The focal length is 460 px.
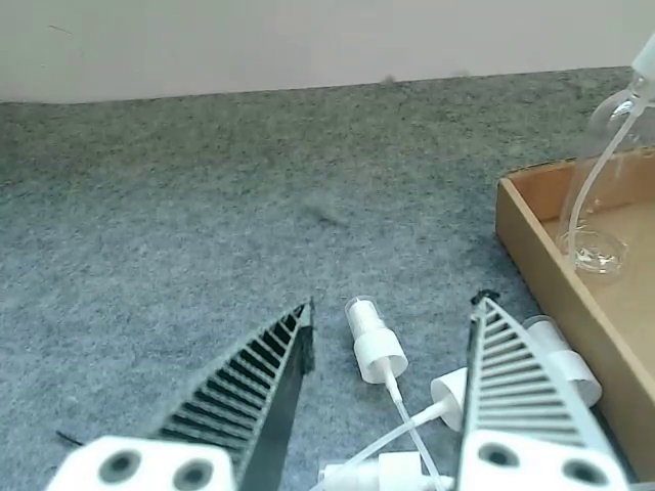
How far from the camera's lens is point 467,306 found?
0.25 meters

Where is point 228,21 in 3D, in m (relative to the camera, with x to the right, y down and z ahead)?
(-0.089, -0.201, 0.420)

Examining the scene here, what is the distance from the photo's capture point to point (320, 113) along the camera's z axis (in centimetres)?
41.2

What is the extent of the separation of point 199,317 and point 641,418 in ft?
0.71

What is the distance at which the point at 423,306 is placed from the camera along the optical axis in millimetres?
252

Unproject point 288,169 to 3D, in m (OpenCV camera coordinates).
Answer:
(-0.031, -0.058, 0.360)

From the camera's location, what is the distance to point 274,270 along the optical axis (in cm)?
28.7

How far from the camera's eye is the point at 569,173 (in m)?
0.26

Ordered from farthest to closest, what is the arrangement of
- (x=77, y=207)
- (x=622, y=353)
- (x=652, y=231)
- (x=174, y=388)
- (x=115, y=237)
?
(x=77, y=207) > (x=115, y=237) > (x=652, y=231) > (x=174, y=388) > (x=622, y=353)

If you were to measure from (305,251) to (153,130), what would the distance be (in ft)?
0.75

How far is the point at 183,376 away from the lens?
24.3 cm

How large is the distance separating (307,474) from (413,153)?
0.24 meters

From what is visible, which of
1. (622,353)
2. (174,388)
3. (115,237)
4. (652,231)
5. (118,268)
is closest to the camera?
(622,353)

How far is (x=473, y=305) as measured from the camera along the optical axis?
24.7 cm

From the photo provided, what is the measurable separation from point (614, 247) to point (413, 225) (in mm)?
113

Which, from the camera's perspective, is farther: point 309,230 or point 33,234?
point 33,234

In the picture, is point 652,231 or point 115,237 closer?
point 652,231

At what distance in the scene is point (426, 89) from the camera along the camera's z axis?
41.7 cm

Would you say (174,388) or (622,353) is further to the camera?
(174,388)

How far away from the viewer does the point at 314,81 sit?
1.462 feet

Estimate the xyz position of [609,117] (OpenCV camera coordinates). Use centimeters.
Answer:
(12.2, -5.5, 20.0)

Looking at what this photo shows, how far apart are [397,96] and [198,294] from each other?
253 millimetres

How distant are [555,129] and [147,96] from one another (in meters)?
0.39
